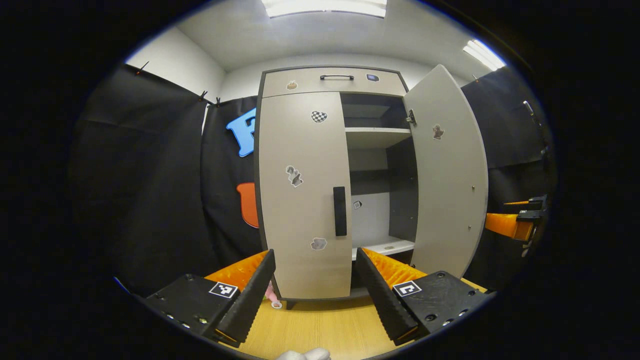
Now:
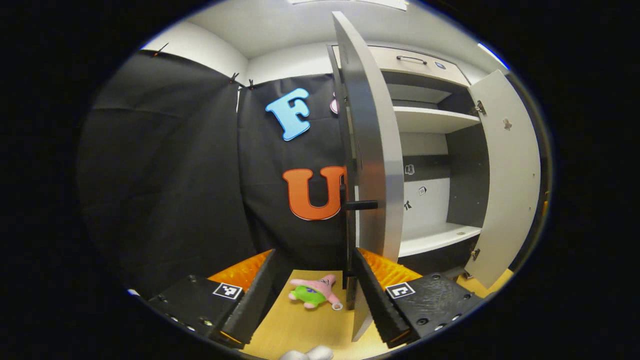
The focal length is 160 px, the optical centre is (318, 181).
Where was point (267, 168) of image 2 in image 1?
[224, 180]
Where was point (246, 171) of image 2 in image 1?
[207, 183]
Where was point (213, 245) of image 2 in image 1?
[180, 245]
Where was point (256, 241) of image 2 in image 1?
[215, 244]
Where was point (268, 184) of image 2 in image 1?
[224, 195]
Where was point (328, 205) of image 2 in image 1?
hidden
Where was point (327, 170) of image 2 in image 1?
hidden
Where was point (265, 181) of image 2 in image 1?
[222, 192]
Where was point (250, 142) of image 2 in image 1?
[212, 157]
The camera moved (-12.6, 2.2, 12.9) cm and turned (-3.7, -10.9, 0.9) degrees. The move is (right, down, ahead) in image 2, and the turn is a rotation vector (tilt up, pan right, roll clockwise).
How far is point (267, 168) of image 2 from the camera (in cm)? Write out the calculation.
Match in image 1: (224, 180)
Lens distortion: too large to triangulate
Estimated depth ≈ 77.0 cm
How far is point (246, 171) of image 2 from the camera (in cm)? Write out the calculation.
Match in image 1: (207, 183)
Lens distortion: too large to triangulate
Estimated depth ≈ 78.1 cm
